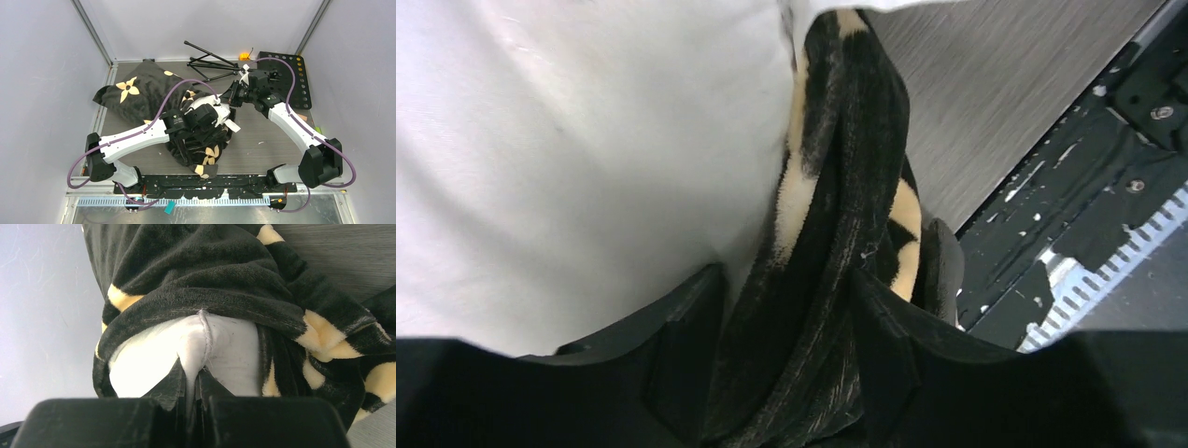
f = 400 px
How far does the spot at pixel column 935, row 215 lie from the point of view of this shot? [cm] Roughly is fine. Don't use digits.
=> Thirty-two centimetres.
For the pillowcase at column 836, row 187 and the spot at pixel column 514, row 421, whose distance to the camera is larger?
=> The pillowcase at column 836, row 187.
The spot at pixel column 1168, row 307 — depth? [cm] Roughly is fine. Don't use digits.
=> Thirty-three centimetres.
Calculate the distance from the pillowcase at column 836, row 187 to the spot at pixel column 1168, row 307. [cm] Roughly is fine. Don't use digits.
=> Thirty-six centimetres.
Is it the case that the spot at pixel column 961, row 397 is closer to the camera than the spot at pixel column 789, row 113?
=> Yes.
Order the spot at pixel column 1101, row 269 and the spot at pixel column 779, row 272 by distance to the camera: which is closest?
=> The spot at pixel column 779, row 272.
